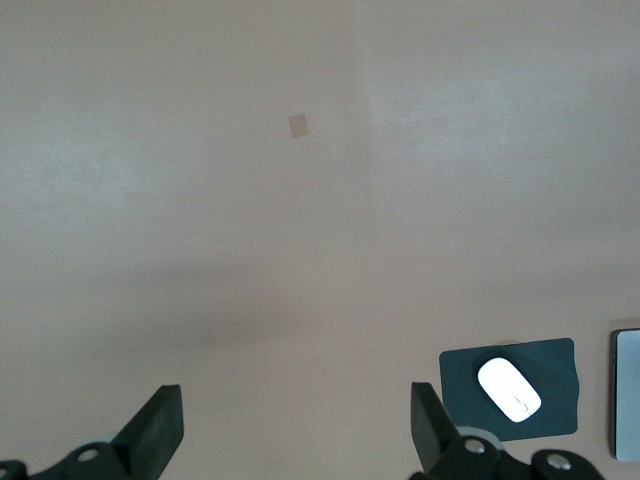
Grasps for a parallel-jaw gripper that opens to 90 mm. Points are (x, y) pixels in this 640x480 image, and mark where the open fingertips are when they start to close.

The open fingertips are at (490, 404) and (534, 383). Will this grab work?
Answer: Yes

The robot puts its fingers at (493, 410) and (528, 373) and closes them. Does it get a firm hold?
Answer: Yes

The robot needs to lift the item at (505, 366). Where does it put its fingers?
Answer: [[486, 402], [526, 371]]

